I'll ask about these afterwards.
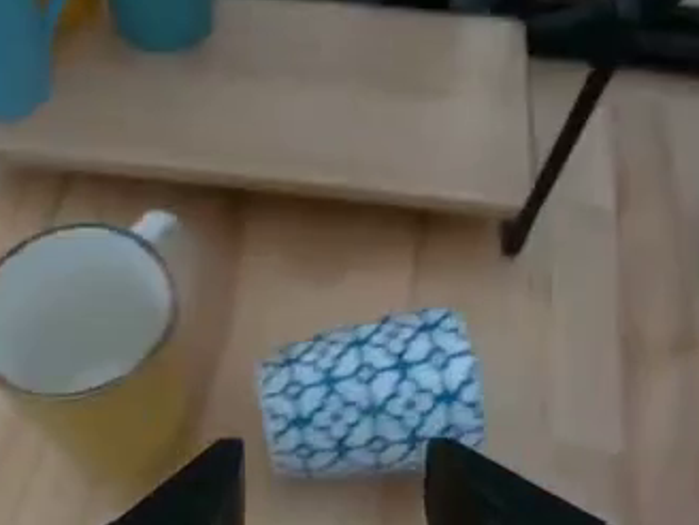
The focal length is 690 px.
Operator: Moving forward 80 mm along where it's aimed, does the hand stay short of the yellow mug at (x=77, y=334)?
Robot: Yes.
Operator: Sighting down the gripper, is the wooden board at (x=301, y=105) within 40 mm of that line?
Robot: No.
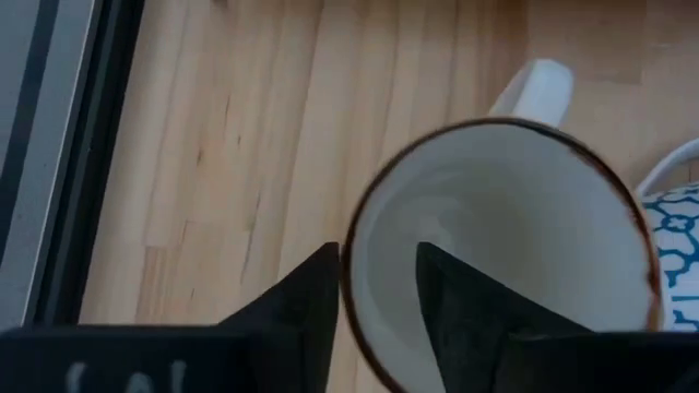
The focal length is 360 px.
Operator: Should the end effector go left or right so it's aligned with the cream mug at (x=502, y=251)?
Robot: Right.
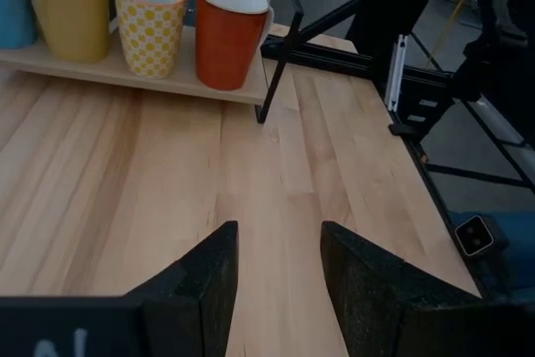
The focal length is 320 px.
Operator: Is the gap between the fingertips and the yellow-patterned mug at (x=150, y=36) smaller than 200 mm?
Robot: No.
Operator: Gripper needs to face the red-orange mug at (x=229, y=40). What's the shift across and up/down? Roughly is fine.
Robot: Left: 46 mm, up: 86 mm.
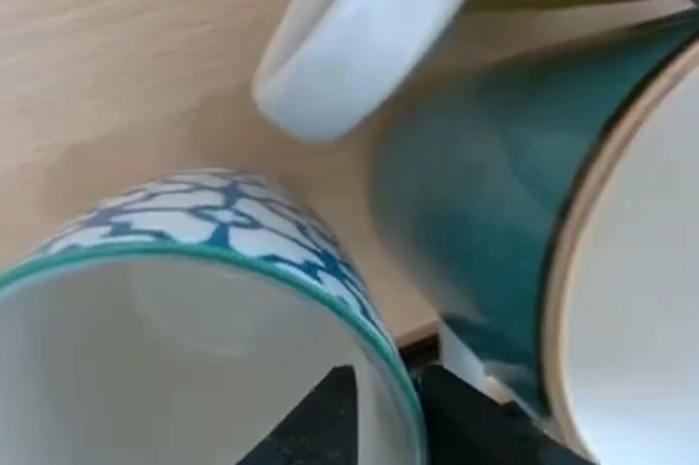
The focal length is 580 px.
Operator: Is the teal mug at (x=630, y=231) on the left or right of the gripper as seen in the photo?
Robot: Right.
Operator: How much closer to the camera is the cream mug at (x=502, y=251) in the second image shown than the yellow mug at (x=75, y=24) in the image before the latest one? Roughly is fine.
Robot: 285 mm.
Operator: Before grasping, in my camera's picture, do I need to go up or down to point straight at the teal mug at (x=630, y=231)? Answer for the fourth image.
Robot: Up.
